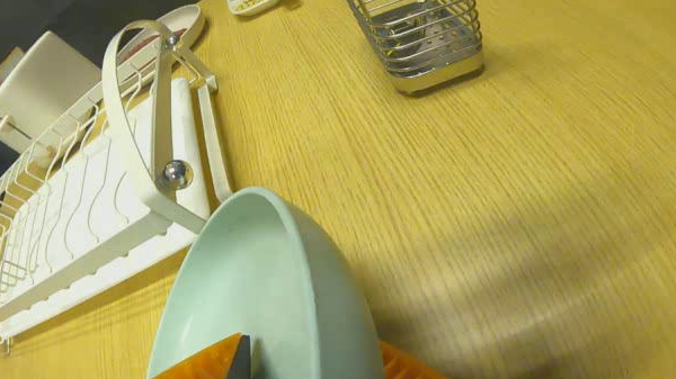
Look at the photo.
1. The surface at (210, 134) is how far from the camera?
A) 63.0 cm
B) 30.1 cm
C) 131.9 cm
D) 14.4 cm
B)
2. Estimate depth: the surface at (179, 182).
A) 30.4 cm
B) 17.4 cm
B)
3. Estimate the distance between the camera and the surface at (521, 91).
A) 40.3 cm
B) 149.5 cm
C) 20.9 cm
D) 77.6 cm
C)
4. Checking: how far is the surface at (30, 114) from the surface at (521, 91)?
A) 532.9 cm
B) 55.4 cm
C) 117.8 cm
D) 250.5 cm
B)
